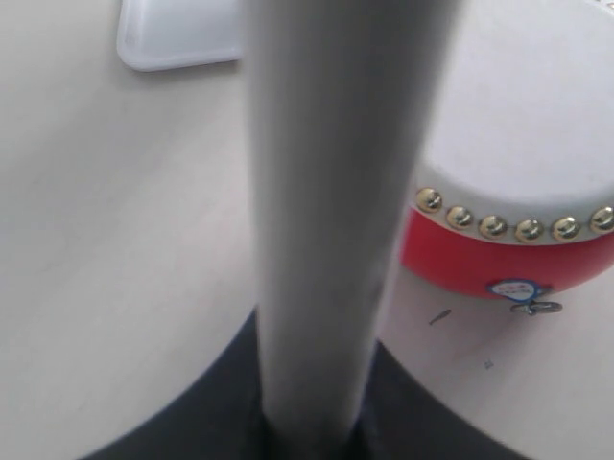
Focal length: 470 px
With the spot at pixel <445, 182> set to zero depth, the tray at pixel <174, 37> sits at 19.0 cm.
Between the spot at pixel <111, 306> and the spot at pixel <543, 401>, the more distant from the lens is the spot at pixel <111, 306>.
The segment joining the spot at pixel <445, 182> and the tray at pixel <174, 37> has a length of 27.1 cm.
